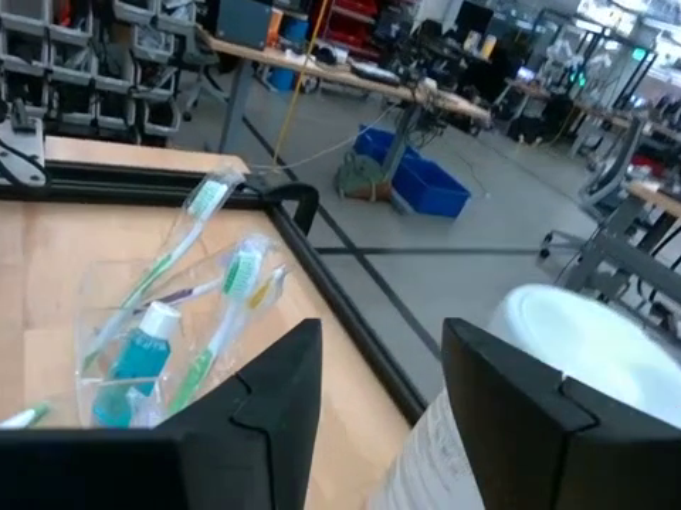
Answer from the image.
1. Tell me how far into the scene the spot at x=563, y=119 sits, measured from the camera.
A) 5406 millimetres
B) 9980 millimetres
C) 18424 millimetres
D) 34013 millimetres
A
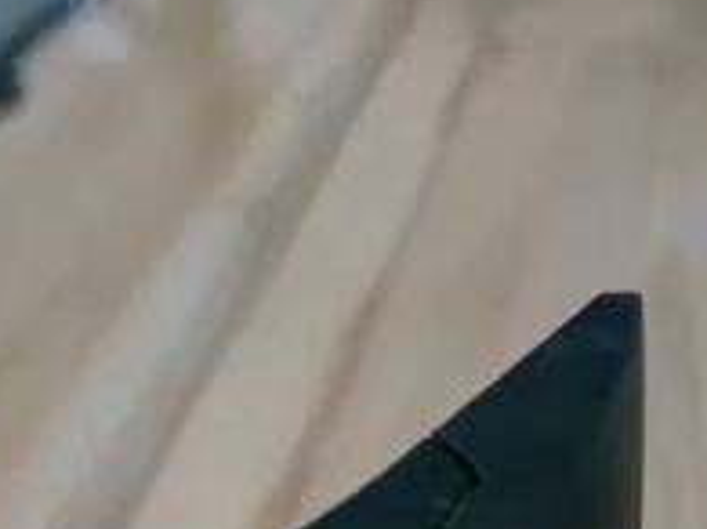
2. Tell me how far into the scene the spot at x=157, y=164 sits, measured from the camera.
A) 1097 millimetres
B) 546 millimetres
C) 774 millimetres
B
